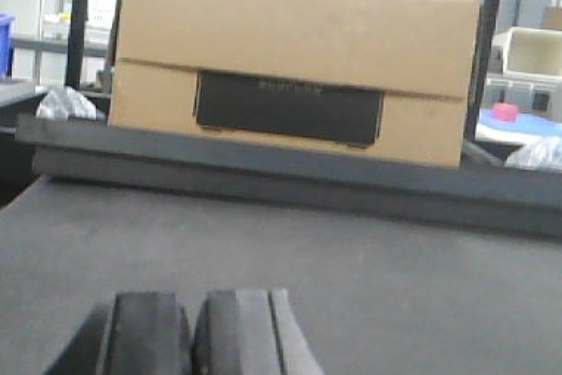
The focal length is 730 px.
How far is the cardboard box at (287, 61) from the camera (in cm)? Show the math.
Real span ≈ 47.5 cm
Edge pixels: (116, 43), (468, 82)
Span in pixels = √((468 - 116)² + (82 - 43)²) = 354 px
Distance = focal length · real span / span in pixels = 730 · 47.5 / 354 = 98.0 cm
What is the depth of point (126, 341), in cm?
9.4
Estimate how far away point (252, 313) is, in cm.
10.2
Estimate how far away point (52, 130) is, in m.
0.956
